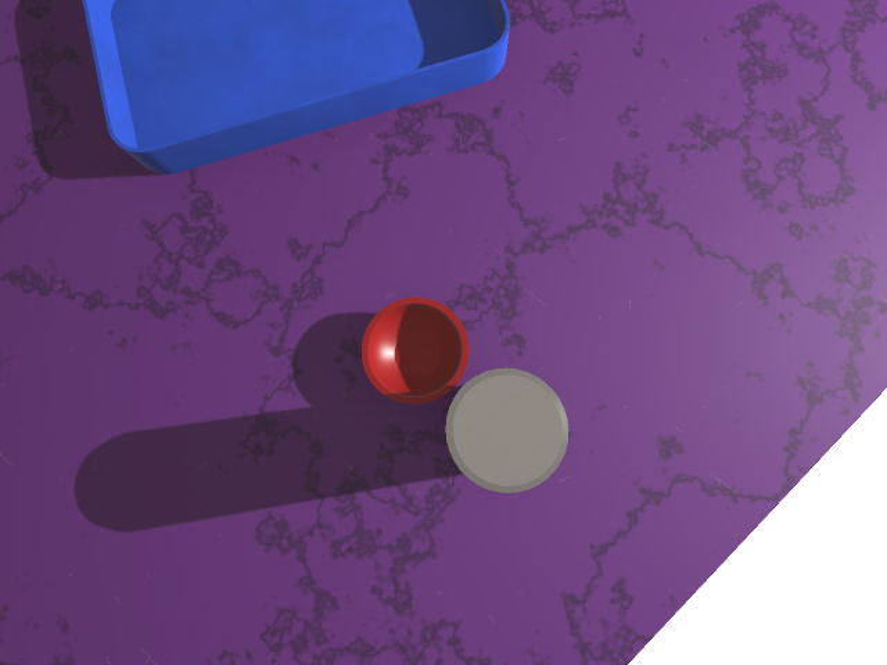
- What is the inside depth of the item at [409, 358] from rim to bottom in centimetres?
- approx. 2.3 cm
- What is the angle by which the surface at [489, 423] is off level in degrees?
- approx. 0°
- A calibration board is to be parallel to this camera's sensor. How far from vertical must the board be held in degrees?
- approx. 80°
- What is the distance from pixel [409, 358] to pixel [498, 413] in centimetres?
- approx. 13.9 cm
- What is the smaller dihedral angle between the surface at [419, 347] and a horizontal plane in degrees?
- approx. 0°
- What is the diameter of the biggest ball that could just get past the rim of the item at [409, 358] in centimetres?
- approx. 7.1 cm
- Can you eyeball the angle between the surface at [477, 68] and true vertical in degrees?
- approx. 0°
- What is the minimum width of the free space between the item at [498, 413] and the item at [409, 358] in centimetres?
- approx. 0.7 cm
